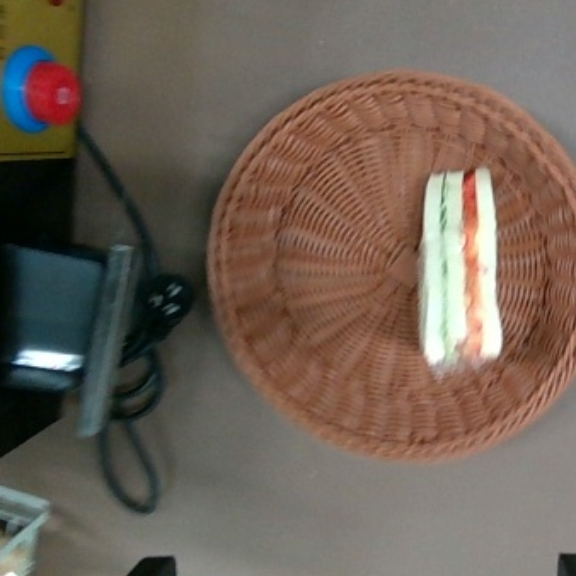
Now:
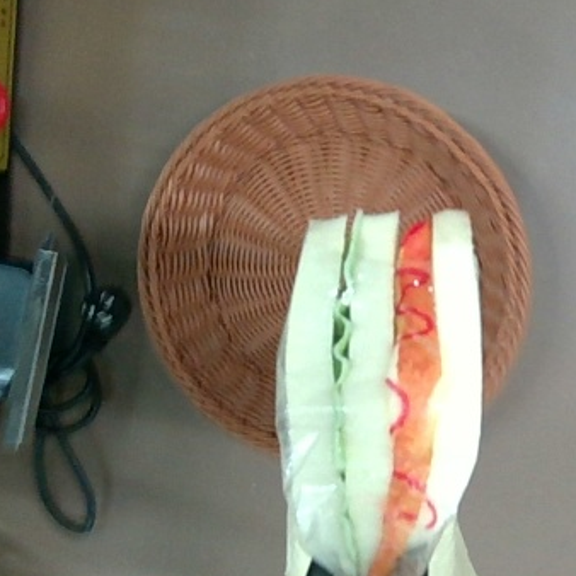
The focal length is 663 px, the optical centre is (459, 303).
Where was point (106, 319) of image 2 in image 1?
[174, 309]
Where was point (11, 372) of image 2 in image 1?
[81, 361]
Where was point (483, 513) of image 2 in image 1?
[539, 504]
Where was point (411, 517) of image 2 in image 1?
moved
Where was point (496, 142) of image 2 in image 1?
[570, 138]
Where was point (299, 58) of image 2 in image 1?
[370, 48]
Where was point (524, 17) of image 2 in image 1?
out of view
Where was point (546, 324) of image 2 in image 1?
out of view
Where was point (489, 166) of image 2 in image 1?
[569, 167]
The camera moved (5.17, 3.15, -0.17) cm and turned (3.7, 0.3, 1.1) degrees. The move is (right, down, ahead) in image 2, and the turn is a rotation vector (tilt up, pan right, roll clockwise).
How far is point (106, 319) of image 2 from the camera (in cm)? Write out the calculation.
In image 1: (174, 309)
Lens distortion: small
Corrected for the turn = (174, 309) rotated by (-3.7, -0.3, -1.1) degrees = (170, 358)
Shift in x = 170 - 106 = 64 px
Pixels from centre = 170 - 459 = -289 px
Depth = (focal length · move right - pixels from centre · move ahead) / shift = (663 · 5.17 - (-289) · (-0.17)) / 64 = (3427.71 - 49.13) / 64 = 3378.58 / 64 = 52.8 cm
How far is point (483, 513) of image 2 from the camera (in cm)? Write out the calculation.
In image 1: (539, 504)
Lens distortion: small
Corrected for the turn = (539, 504) rotated by (-3.7, -0.3, -1.1) degrees = (542, 550)
Shift in x = 542 - 483 = 59 px
Pixels from centre = 542 - 459 = 83 px
Depth = (focal length · move right - pixels from centre · move ahead) / shift = (663 · 5.17 - 83 · (-0.17)) / 59 = (3427.71 - (-14.11)) / 59 = 3441.82 / 59 = 58.3 cm
